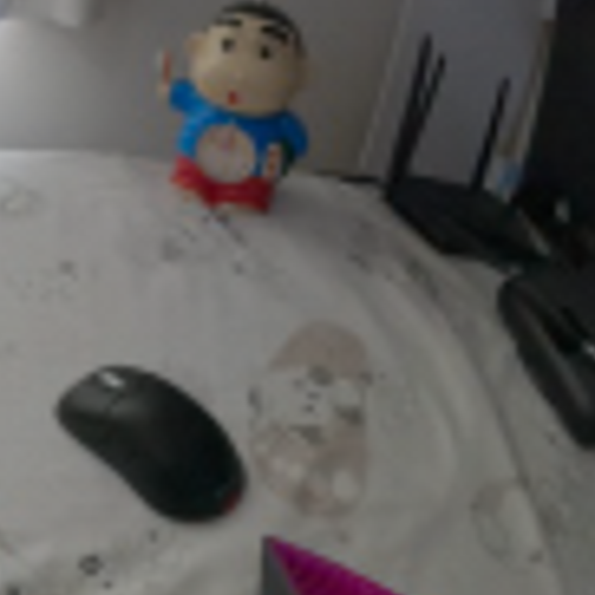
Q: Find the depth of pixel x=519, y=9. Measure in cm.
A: approx. 87.4 cm
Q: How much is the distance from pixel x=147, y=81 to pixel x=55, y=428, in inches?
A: approx. 25.9 in
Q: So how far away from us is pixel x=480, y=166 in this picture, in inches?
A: approx. 32.6 in
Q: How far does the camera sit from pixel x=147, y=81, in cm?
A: approx. 82.4 cm
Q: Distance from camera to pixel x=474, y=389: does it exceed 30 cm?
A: yes
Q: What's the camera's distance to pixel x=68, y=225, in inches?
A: approx. 19.8 in
